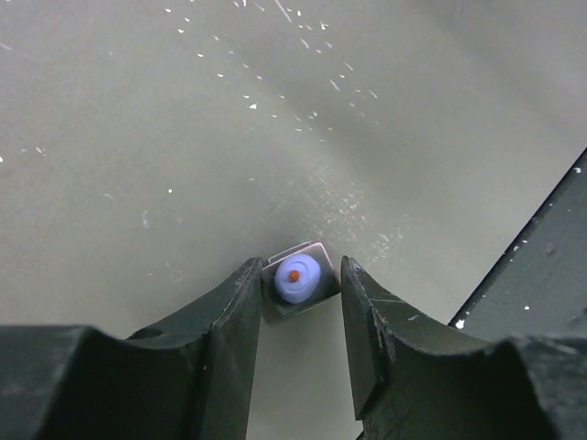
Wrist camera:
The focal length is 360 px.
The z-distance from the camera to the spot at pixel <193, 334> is 7.4 centimetres.
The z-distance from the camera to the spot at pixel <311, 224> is 16.2 centimetres.
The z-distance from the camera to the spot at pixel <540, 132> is 18.2 centimetres.
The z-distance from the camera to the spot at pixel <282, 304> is 14.1 centimetres.
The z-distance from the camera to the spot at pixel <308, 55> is 17.6 centimetres.
